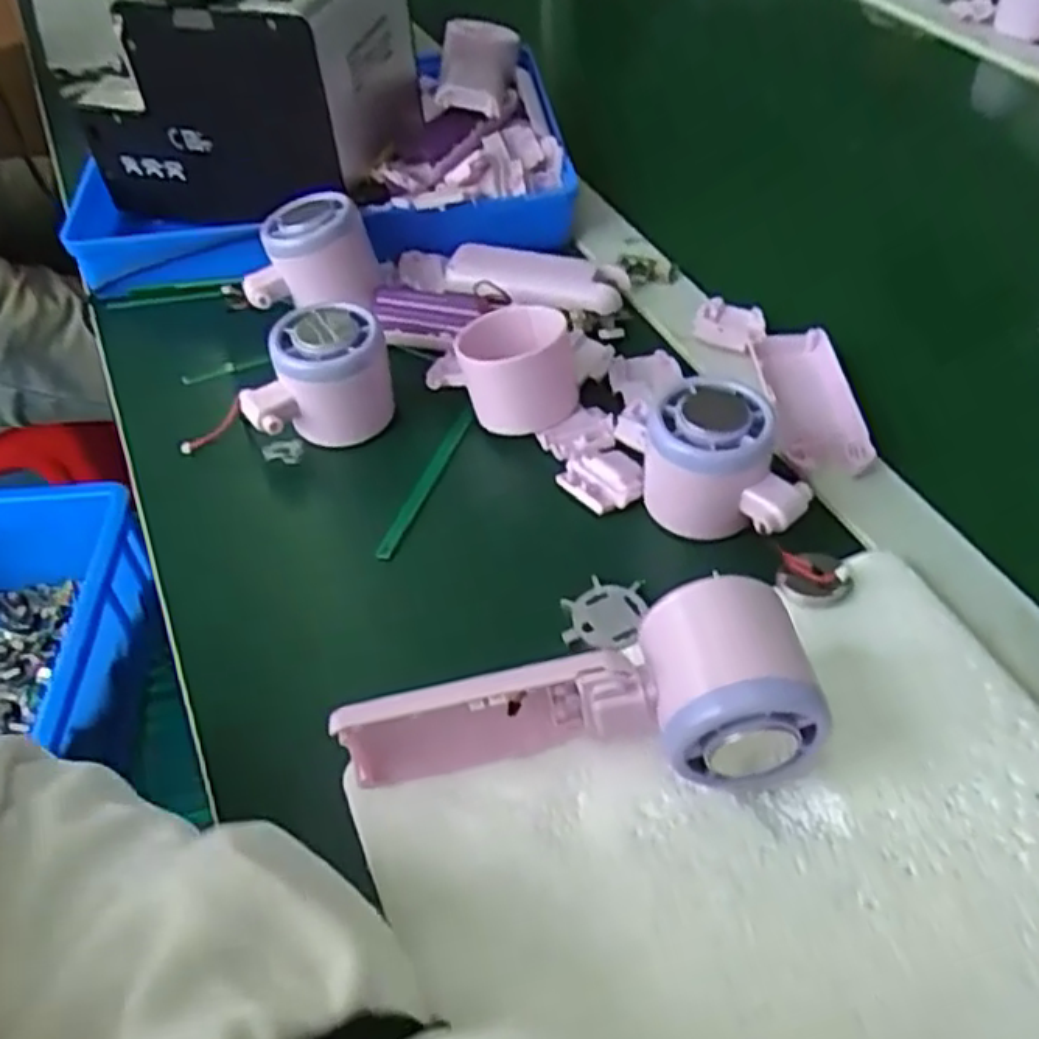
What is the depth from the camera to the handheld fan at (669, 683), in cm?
31.7
